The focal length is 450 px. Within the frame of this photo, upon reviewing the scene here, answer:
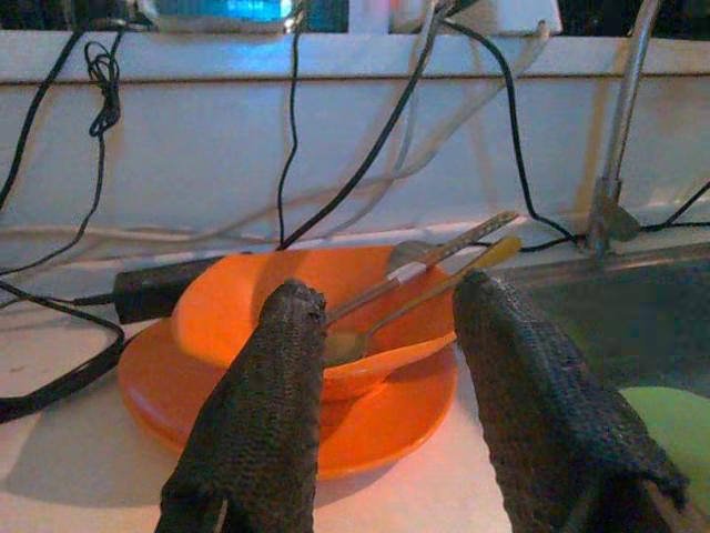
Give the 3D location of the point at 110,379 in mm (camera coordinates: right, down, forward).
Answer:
(-176, 77, 314)

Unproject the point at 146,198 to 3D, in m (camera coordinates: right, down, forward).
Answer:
(-0.197, -0.066, 0.413)

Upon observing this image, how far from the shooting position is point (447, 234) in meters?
0.519

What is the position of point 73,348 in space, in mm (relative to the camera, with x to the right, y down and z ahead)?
(-226, 62, 352)

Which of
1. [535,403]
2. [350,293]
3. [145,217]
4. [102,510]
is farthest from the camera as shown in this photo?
[145,217]

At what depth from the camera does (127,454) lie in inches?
9.83

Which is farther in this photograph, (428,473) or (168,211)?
(168,211)

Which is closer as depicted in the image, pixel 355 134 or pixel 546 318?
pixel 546 318

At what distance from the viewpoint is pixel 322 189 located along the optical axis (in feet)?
1.463

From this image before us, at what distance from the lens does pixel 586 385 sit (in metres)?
0.063

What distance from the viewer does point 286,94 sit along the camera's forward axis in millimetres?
409

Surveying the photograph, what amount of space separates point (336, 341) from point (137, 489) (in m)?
0.137

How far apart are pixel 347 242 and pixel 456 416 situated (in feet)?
0.835

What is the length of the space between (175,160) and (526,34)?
0.351m

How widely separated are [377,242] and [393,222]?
0.095 ft

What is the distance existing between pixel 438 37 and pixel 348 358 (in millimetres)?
319

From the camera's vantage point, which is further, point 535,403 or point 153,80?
point 153,80

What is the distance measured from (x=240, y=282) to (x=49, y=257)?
205 mm

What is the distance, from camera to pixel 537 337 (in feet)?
0.237

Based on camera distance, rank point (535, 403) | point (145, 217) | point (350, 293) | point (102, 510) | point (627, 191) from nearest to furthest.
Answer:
point (535, 403)
point (102, 510)
point (350, 293)
point (145, 217)
point (627, 191)

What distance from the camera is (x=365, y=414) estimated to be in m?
0.268

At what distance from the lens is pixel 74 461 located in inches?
9.72

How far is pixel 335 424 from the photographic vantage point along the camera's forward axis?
26.1cm
